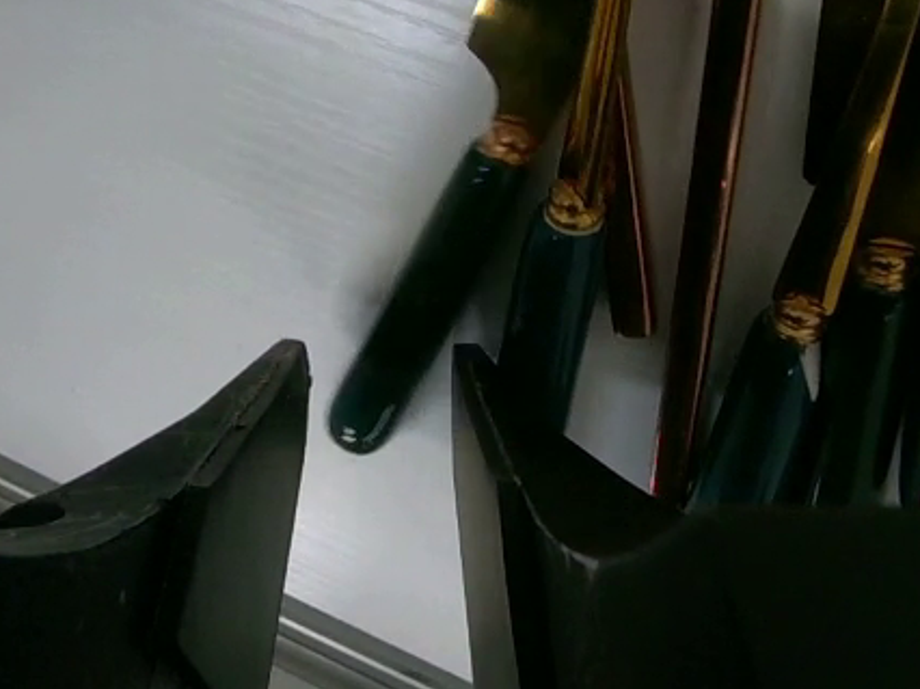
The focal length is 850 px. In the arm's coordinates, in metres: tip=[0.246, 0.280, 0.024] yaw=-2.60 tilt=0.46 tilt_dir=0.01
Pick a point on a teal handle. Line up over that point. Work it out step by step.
Teal handle: at (461, 236)
Spot straight below the gripper: (389, 340)
Error right in the image: about 0.012 m
Error up in the image: about 0.026 m
Image right, in the arm's axes = (cos(yaw), sin(yaw)) = (cos(-2.60), sin(-2.60)) = (-0.857, -0.516)
Image up, in the arm's axes = (-sin(yaw), cos(yaw)) = (0.516, -0.857)
Move = error right * image right + error up * image up = 0.012 * (-0.857, -0.516) + 0.026 * (0.516, -0.857) = (0.003, -0.028) m
New position = tip + move = (0.246, 0.280) + (0.003, -0.028) = (0.249, 0.252) m
Distance to move = sqrt(0.003^2 + (-0.028)^2) = 0.028 m
Lined up already (within 0.02 m)? 0.028 >= 0.02, so no
